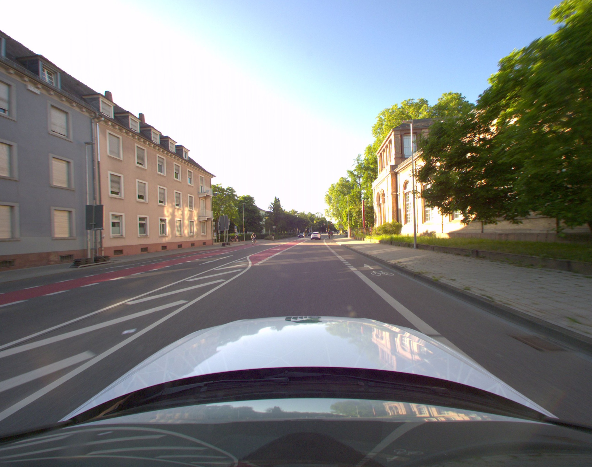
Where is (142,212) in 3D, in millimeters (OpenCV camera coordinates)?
(-15486, -1906, 21748)

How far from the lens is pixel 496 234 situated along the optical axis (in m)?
15.2

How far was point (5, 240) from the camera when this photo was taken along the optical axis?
1208 cm

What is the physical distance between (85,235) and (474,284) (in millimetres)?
22917

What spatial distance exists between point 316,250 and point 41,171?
18837 mm

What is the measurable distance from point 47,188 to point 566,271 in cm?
2516

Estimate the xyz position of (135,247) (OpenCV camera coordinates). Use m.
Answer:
(-15.43, 1.43, 20.71)

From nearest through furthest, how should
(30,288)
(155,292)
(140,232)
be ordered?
(155,292) → (30,288) → (140,232)

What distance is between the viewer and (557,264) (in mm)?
6470

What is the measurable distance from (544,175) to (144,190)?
28.2m

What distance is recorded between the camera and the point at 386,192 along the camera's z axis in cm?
3537

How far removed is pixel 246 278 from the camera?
7.44 meters

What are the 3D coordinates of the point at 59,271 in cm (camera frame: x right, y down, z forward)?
(-1309, 209, 1202)

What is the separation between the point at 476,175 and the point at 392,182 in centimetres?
2439

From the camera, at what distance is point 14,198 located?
41.1 ft

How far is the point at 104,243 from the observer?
17883 millimetres

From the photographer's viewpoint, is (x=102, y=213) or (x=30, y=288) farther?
(x=102, y=213)

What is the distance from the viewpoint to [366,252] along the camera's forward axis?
48.4 feet

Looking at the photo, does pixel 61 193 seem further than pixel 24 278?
Yes

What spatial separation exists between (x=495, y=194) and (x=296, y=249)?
1463 cm

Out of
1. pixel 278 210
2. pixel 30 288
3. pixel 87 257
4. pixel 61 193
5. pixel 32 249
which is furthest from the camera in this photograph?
pixel 278 210

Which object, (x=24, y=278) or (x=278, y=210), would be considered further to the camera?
(x=278, y=210)

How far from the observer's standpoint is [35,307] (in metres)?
5.05
